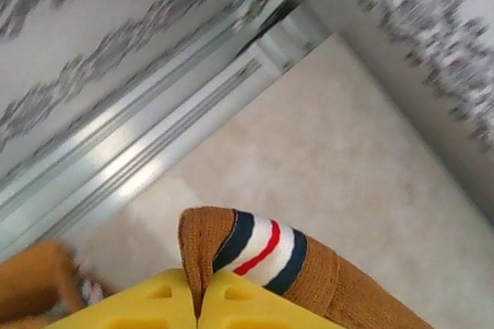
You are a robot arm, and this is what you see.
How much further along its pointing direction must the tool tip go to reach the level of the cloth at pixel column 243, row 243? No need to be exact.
roughly 0.01 meters

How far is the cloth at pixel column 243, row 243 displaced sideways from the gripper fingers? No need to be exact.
0.01 meters to the right

